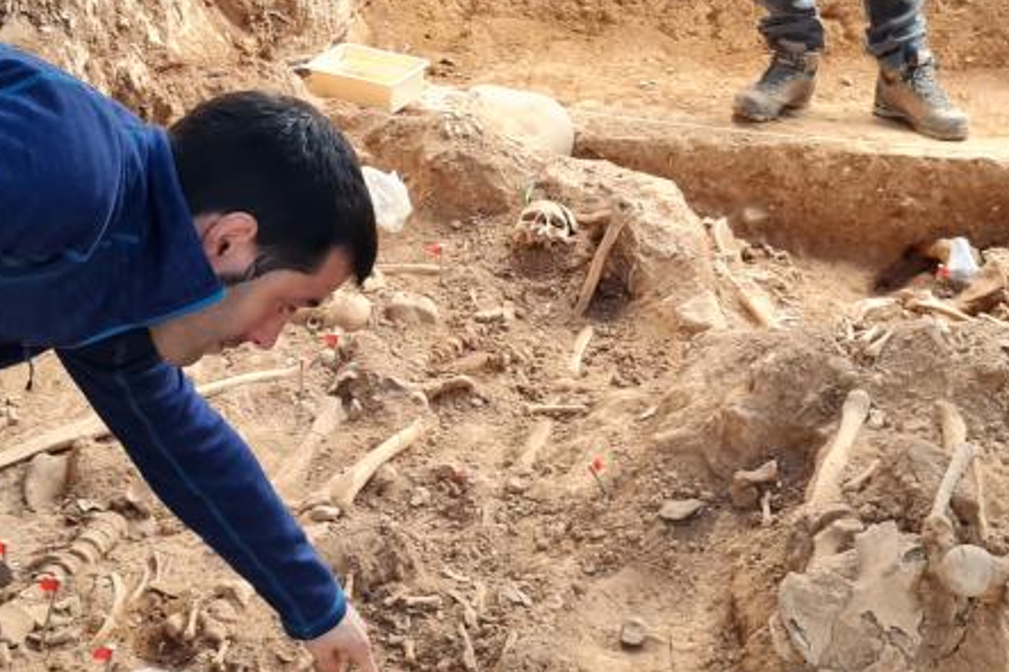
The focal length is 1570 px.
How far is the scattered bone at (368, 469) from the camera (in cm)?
376.4
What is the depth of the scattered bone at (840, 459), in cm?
318.6
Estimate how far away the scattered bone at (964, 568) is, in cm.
264.5
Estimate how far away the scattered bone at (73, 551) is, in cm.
347.7
